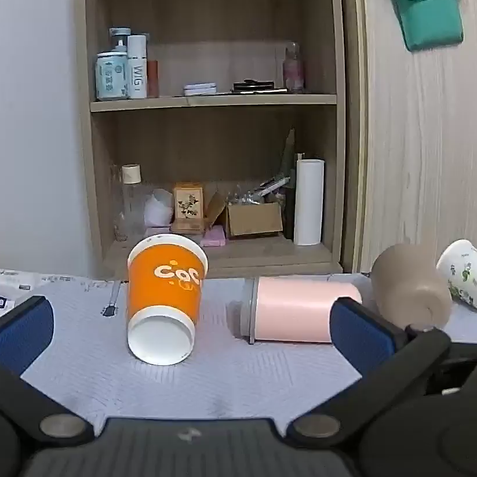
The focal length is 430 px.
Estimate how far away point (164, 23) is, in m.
0.965
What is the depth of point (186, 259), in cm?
43.7
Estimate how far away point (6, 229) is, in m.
1.171
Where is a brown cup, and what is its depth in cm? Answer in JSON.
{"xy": [411, 292], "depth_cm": 35.0}
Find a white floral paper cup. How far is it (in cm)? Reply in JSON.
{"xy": [476, 280], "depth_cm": 39.9}
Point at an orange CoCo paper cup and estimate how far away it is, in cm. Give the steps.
Position in the image: (167, 269)
Edge pixels: (128, 299), (200, 299)
Span in the image = 200 - 128 = 72 px
Physical span ≈ 6.6 cm
Distance from the camera = focal length · physical span / span in the image = 430 · 6.6 / 72 = 39.4 cm
